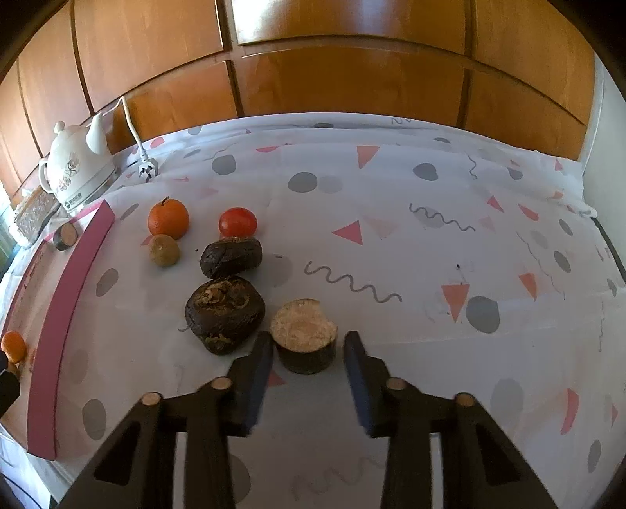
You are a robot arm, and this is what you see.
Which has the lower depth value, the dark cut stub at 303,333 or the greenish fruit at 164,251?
the dark cut stub
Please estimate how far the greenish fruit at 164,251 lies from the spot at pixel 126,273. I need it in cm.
5.3 centimetres
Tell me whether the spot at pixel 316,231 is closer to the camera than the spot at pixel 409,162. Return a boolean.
true
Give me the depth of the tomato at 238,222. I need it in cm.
17.2 centimetres
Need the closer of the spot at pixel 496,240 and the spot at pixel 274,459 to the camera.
the spot at pixel 274,459
